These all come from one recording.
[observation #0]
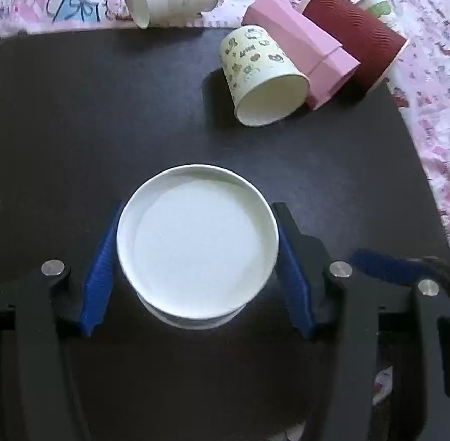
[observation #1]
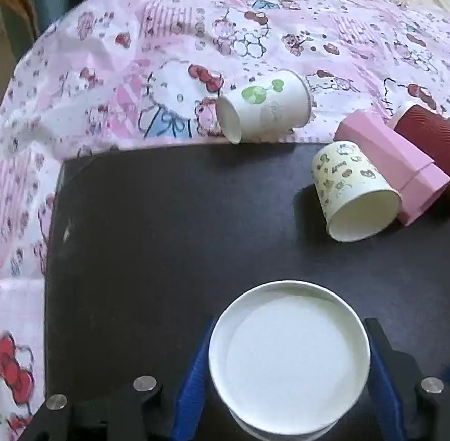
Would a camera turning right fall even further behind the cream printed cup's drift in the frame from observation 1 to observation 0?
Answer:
yes
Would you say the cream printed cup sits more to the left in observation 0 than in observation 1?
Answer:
yes
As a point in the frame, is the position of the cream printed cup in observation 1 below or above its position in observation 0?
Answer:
below
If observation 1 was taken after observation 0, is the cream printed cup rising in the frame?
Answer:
no
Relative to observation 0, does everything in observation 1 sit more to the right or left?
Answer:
right
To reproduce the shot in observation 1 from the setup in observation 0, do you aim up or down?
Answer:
up
